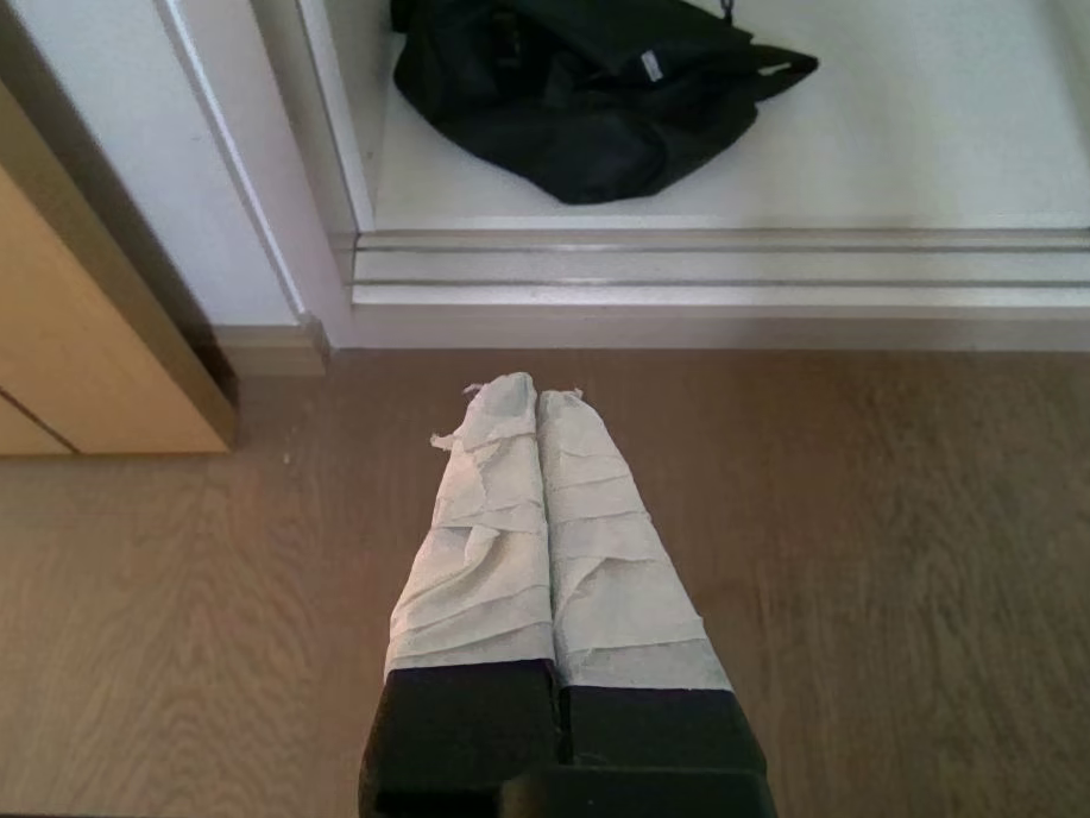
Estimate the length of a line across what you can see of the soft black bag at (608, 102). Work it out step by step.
Physical size ≈ 34.8 cm
Opposite edges: (411, 102), (756, 102)
Apparent size = 756 - 411 = 345 px
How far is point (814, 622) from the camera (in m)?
0.665
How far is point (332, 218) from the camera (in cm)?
67.3
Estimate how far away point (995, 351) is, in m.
0.764
